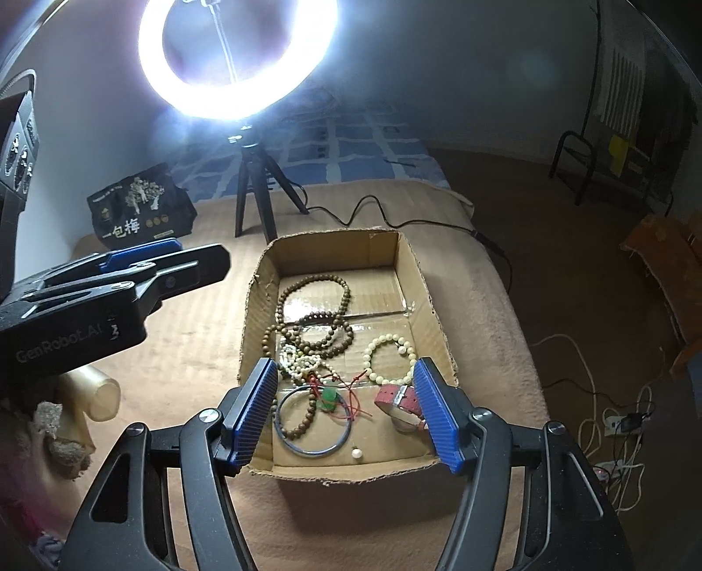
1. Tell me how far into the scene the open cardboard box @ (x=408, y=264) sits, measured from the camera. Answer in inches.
12 inches
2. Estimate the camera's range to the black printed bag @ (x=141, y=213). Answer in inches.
16 inches
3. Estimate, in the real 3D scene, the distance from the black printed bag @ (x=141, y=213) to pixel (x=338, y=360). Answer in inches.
18 inches
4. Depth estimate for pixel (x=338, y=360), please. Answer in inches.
11 inches
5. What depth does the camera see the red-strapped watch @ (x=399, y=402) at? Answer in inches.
8 inches
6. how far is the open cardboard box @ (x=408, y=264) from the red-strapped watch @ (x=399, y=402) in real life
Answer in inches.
6 inches
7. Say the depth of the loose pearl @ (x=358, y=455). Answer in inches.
8 inches
